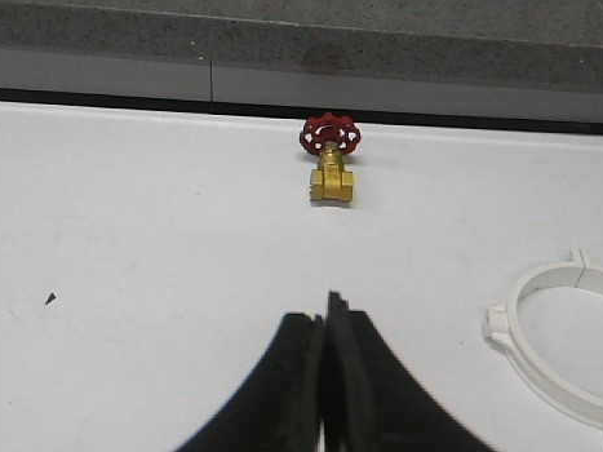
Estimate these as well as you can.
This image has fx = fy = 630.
How far away does point <212, 63> sit from the point where this was shot? I need it in centimetres.
about 56.4 cm

I want the one farther from the camera, point <459, 129> or point <275, 205>.
point <459, 129>

I'd like the distance from the camera to point <462, 373>. I need it in centimetres.
about 39.8 cm

